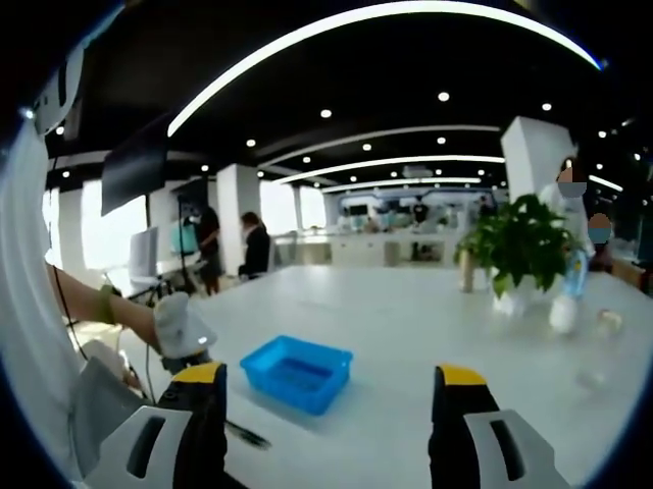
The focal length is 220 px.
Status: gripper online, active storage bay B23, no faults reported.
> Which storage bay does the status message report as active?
The active storage bay is B23.
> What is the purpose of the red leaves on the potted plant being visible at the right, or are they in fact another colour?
The leaves are green, not red.
> How far does the surface at column 330, row 314 sit from the surface at column 485, row 179 in meters?
5.594 metres
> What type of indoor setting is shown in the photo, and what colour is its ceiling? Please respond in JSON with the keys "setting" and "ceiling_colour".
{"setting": "open-plan office or laboratory", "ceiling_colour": "black"}
> what depth is the container at column 297, row 372 at
(Unit: meters)
0.371 metres
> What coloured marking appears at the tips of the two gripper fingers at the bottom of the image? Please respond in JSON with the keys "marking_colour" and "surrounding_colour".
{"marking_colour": "yellow", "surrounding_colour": "black"}
> What's the distance between the container at column 297, row 372 and the surface at column 233, row 254 in meters?
3.689 metres
